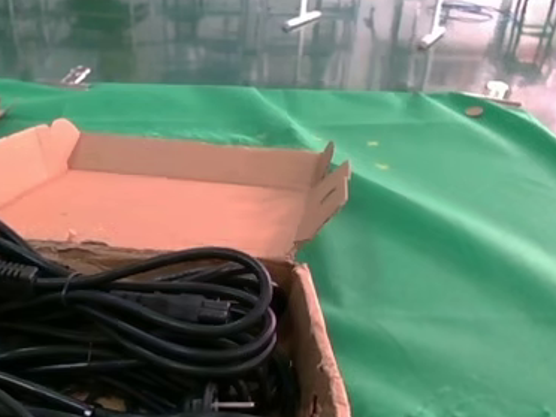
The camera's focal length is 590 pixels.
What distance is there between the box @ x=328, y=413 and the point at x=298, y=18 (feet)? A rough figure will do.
Approx. 13 ft
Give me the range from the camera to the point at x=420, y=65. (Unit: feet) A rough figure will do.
Approx. 11 ft
